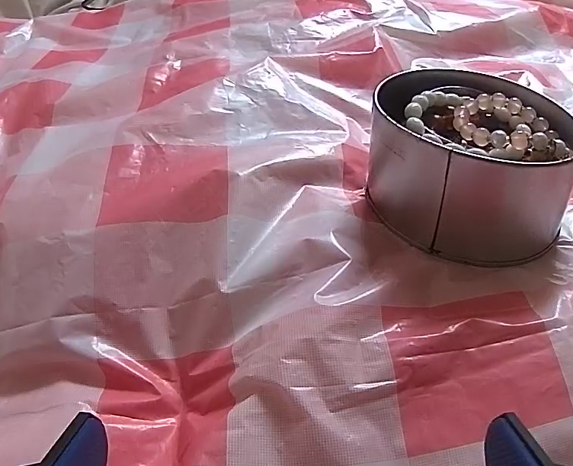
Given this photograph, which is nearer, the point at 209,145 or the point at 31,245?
the point at 31,245

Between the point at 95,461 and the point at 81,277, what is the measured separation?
9.3 centimetres

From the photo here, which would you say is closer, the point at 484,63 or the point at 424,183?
the point at 424,183

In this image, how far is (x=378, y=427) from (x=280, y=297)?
0.060 meters

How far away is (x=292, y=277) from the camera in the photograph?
17.4cm

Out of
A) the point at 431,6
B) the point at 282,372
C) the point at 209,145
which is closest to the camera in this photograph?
the point at 282,372

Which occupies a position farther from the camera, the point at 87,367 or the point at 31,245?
the point at 31,245

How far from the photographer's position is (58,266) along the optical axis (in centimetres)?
17.6

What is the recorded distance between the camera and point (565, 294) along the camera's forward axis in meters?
0.156

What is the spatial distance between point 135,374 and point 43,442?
43 millimetres

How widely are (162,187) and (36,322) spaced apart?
0.079 m

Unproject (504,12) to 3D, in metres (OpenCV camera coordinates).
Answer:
(0.194, -0.205, 0.360)

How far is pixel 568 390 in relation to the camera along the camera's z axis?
12.8cm

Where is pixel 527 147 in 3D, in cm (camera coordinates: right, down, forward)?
(10.4, -3.9, 18.4)

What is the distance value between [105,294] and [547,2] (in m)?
0.493

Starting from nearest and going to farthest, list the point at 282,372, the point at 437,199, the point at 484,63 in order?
the point at 282,372, the point at 437,199, the point at 484,63

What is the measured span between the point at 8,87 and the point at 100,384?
26.0 centimetres

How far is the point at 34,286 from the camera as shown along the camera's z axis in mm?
173

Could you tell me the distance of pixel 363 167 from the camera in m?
0.228

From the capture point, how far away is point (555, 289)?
0.525ft

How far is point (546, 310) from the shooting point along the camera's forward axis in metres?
0.150

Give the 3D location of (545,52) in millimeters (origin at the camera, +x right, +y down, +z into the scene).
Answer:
(215, -158, 332)

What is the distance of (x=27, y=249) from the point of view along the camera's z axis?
0.181m
